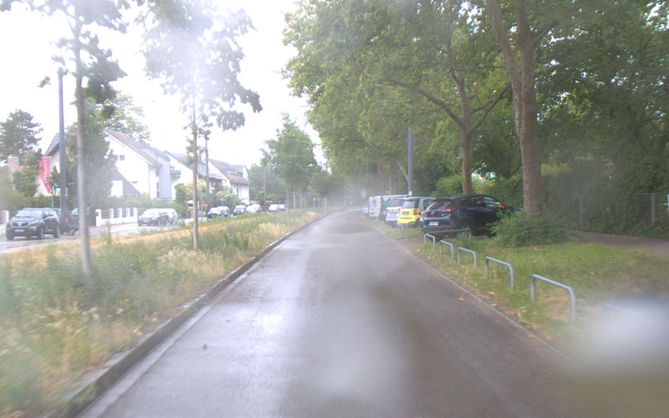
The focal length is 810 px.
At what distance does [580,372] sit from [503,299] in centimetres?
468

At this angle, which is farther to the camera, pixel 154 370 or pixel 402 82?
pixel 402 82

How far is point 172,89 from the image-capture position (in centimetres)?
1666

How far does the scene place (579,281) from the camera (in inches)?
455

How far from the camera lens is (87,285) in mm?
9498

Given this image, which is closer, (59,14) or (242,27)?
(59,14)

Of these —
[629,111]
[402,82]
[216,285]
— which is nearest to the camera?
[216,285]

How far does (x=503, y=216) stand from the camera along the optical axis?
2388 cm

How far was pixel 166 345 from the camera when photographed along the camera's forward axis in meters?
8.35

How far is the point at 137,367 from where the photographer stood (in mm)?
7646

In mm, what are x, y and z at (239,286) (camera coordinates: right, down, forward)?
(-1637, 1269, 13981)

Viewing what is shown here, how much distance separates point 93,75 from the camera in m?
10.3

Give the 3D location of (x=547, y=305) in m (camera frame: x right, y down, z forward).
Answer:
(2.70, 1.17, 10.25)

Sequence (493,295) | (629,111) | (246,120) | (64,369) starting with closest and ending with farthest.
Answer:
(64,369)
(493,295)
(246,120)
(629,111)

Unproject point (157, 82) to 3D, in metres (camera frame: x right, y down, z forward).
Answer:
(-3.96, -2.71, 18.23)

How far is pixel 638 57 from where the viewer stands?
25.8m

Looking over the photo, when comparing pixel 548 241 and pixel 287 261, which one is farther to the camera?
pixel 548 241

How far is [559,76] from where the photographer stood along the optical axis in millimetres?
32402

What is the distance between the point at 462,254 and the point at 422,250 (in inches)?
161

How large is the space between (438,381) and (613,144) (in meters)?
24.3

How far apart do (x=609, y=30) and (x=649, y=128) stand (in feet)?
11.1

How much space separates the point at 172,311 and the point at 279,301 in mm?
2079

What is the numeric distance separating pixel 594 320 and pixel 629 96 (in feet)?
56.1
